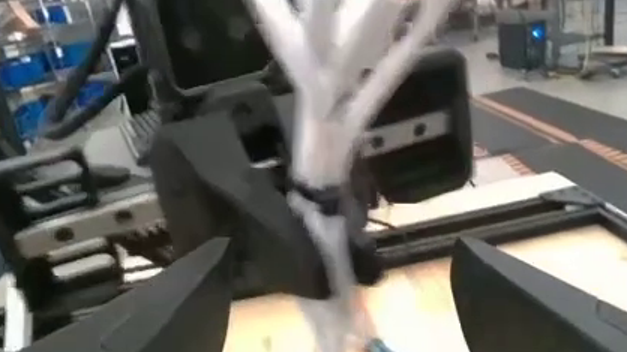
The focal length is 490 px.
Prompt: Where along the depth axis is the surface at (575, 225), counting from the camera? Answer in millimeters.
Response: I'd estimate 642 mm.

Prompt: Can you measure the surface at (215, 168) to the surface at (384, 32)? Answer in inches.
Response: 2.9 in or so.

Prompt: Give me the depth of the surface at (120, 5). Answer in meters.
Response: It's roughly 0.206 m from the lens.

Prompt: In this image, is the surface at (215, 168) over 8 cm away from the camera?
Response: Yes

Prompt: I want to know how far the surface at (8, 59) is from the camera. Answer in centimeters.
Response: Roughly 467.5 cm from the viewpoint.

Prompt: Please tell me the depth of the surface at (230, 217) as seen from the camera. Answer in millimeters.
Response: 149 mm from the camera.

